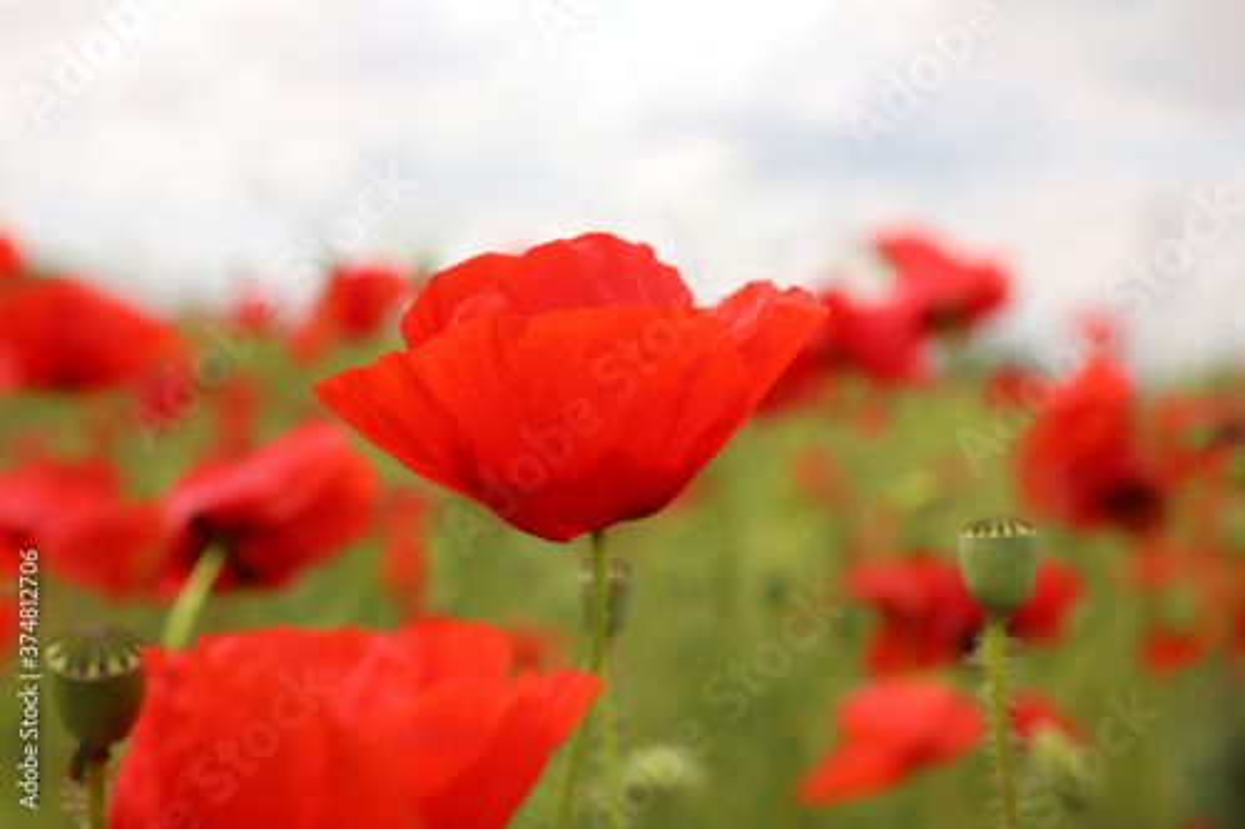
Prompt: How much jaw opening does the green seed pod located at (x=95, y=683) require (centimetres)? Leave out the unit.
Response: 1.1

Prompt: Measure the red poppy flower located at (x=571, y=379) for me, longest side. I need it in centimetres. Leave out the unit.
Response: 6.5

Prompt: If you measured the green seed pod located at (x=95, y=683) with a tape, what would you get along its longest side (centimetres)? Leave out the unit.
Response: 1.5

